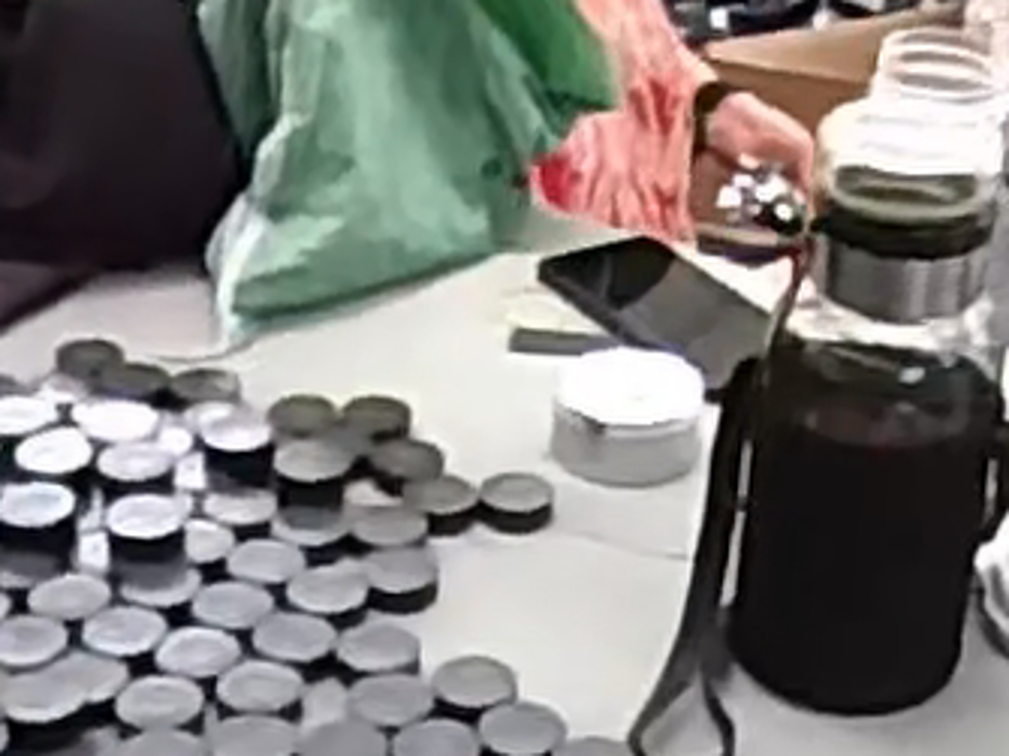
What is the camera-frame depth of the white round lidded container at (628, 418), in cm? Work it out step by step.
Edge pixels: (551, 418), (706, 418)
True size across the line of sight ≈ 7.2 cm
Size in the image = 706 − 551 = 155 px
Focal length ≈ 2080 px
Distance = focal length × true size / size in the image = 2080 × 7.2 / 155 = 96.6 cm
